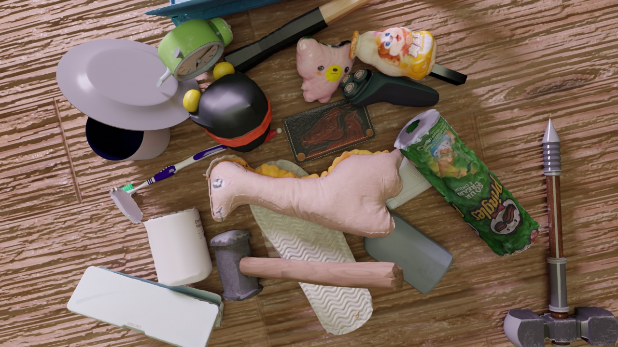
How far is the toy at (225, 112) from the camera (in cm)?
60.8
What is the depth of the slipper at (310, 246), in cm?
63.5
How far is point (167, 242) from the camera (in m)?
0.589
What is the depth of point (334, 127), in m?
0.635
